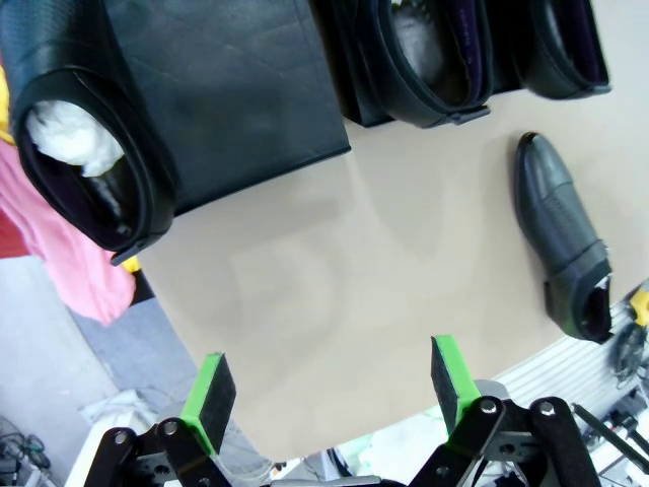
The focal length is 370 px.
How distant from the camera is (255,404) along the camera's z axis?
0.421 m

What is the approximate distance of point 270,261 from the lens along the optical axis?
1.217 ft

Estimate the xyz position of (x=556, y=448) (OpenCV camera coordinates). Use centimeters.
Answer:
(5.7, 4.9, 6.9)

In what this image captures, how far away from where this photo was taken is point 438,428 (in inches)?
24.03

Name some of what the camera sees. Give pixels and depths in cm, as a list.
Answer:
- black stand (227, 91): 24.5 cm

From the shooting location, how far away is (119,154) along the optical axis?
0.208 m

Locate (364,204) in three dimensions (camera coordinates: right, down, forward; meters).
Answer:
(0.038, -0.046, 0.367)

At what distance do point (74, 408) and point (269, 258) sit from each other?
1.765m

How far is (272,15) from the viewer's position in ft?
0.728

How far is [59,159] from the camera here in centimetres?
18.0

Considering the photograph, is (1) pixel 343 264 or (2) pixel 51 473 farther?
(2) pixel 51 473

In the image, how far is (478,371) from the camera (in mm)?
457

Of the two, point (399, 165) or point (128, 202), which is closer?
point (128, 202)

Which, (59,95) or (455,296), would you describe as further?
(455,296)

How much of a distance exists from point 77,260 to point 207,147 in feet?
2.313

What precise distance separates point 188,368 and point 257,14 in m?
1.446

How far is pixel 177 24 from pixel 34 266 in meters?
1.500

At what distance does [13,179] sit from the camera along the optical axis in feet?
1.648
